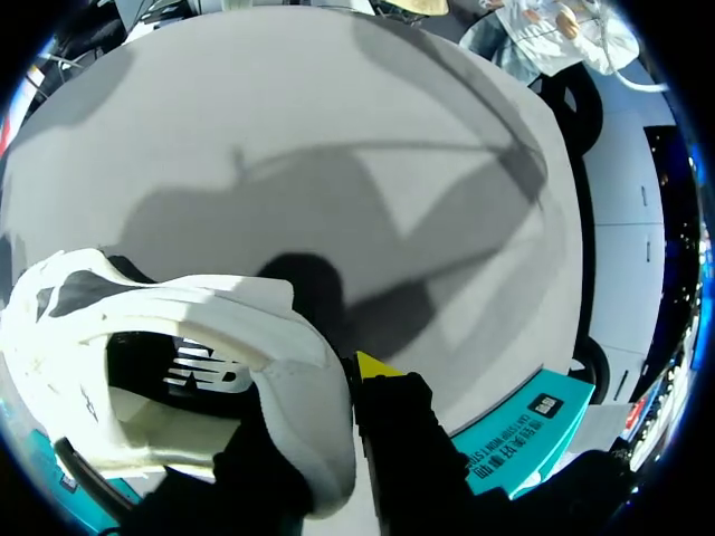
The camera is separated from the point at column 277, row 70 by 6 in.
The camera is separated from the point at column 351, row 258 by 8 in.
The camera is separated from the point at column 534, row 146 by 12 in.
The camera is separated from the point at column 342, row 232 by 8 in.
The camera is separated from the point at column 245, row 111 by 6 in.
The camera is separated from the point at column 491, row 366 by 10 in.
